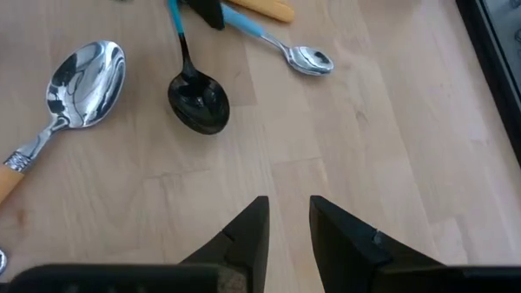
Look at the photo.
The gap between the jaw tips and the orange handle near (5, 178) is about 16.1 centimetres.
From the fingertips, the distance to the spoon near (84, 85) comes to 15.0 centimetres.
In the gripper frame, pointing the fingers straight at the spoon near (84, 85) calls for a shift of 12.0 centimetres to the left and 3.7 centimetres up.
